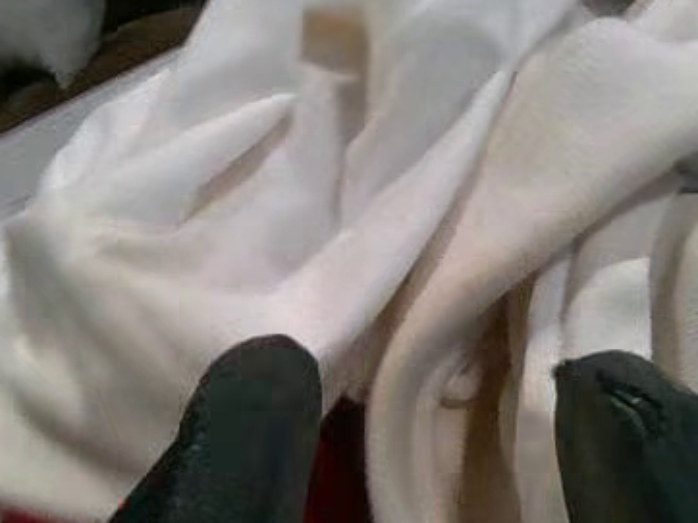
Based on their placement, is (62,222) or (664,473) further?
(62,222)

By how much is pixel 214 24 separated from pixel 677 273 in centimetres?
11.6

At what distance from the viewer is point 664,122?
0.437 feet

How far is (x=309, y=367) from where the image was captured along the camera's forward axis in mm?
103

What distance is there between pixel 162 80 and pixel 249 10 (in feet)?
0.083

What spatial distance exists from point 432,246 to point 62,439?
8.2 centimetres

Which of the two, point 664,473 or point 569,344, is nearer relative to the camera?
point 664,473

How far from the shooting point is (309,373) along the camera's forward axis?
10.1 centimetres

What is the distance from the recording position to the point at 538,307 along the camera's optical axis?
0.132 m

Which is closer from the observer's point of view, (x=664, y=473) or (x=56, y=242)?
(x=664, y=473)

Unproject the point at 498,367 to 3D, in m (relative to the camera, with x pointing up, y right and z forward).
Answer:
(-0.019, 0.027, 0.140)

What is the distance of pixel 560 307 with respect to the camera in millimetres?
130

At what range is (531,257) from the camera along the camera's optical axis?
133mm

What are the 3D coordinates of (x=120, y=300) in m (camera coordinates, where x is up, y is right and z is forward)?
(-0.007, -0.038, 0.134)

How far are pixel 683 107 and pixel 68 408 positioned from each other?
12.4 centimetres

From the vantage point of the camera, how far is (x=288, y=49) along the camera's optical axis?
0.583ft

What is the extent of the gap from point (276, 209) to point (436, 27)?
0.156 feet

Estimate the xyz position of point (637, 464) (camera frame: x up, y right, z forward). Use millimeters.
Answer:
(-19, 28, 73)

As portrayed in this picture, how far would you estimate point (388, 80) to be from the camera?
161 mm

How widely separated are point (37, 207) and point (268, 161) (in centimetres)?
4.7

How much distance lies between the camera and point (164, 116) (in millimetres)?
173
